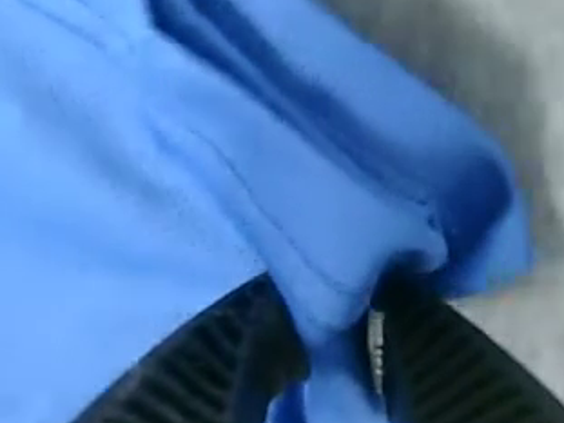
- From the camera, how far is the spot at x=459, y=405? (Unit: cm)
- about 10.4 centimeters
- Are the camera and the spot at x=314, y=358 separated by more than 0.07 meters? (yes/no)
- yes
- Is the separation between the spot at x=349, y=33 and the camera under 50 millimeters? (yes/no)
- no
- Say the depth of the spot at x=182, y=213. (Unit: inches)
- about 5.9 inches
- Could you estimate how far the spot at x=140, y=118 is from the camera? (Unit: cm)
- about 14.7 centimeters
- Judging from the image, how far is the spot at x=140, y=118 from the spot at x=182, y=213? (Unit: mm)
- about 18 millimeters
